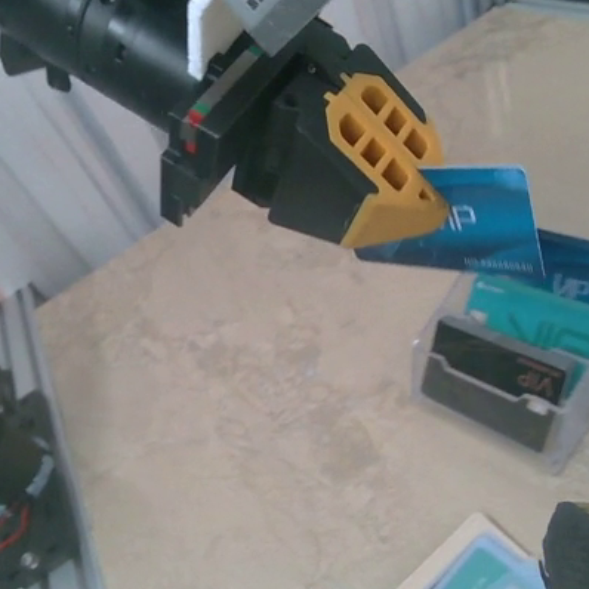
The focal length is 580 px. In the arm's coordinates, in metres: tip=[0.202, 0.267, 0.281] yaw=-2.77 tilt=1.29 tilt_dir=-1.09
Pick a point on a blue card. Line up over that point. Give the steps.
Blue card: pixel (480, 221)
Spot straight below the gripper: below the image
Error right in the image ≈ 0.064 m
Error up in the image ≈ 0.138 m
Image right, in the arm's axes = (cos(yaw), sin(yaw)) = (cos(-2.77), sin(-2.77)) = (-0.932, -0.363)
Image up, in the arm's axes = (-sin(yaw), cos(yaw)) = (0.363, -0.932)
Move = error right × image right + error up × image up = 0.064 × (-0.932, -0.363) + 0.138 × (0.363, -0.932) = (-0.010, -0.152) m
Target = tip + move = (0.202, 0.267) + (-0.010, -0.152) = (0.192, 0.115) m
Length of the move = √((-0.010)² + (-0.152)²) = 0.152 m
Lined up before moving (within 0.02 m)? 0.152 ≥ 0.02, so no
